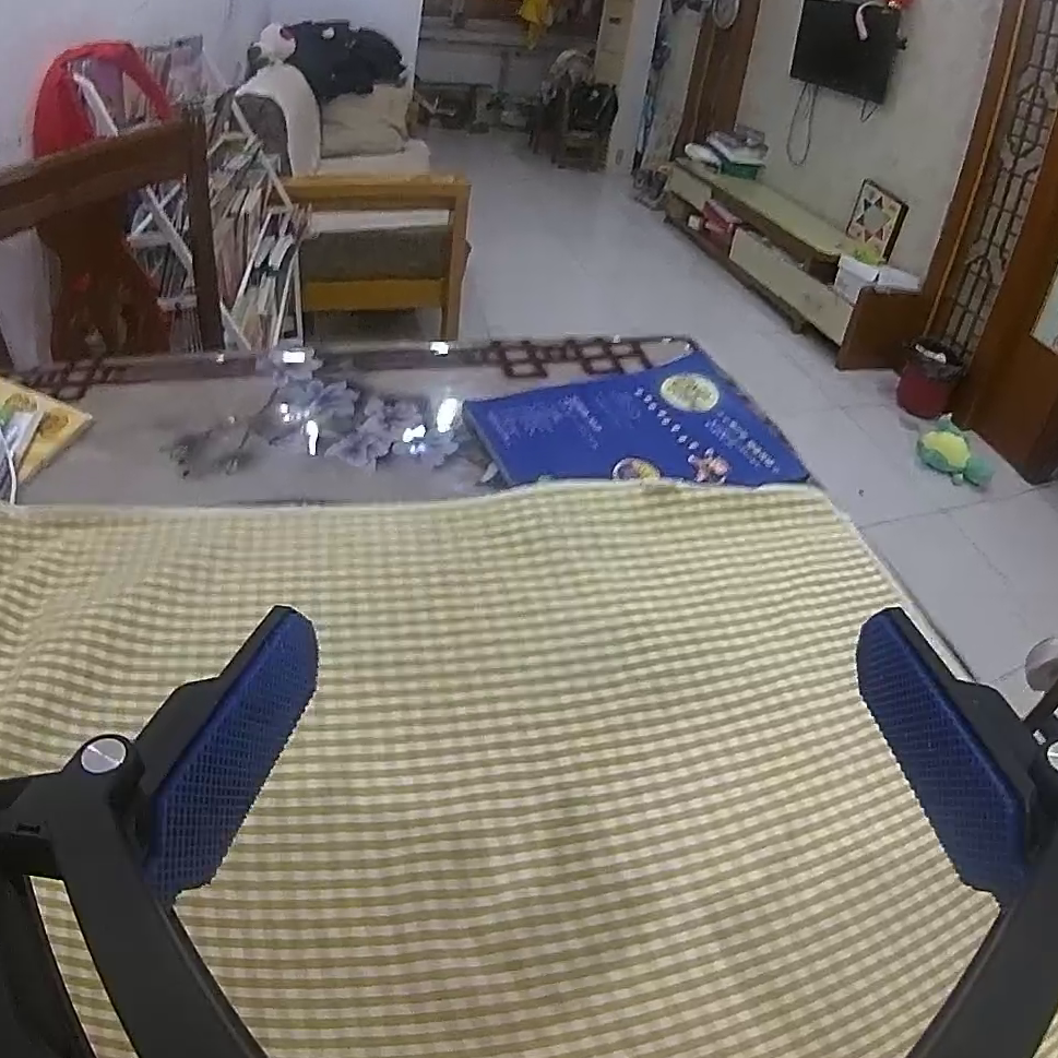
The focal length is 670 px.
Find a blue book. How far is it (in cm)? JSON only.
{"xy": [675, 420], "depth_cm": 62.8}
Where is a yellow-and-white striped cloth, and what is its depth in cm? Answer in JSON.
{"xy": [590, 830], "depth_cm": 30.5}
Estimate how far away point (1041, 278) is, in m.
1.952
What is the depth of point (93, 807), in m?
0.053
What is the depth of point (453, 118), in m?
5.393
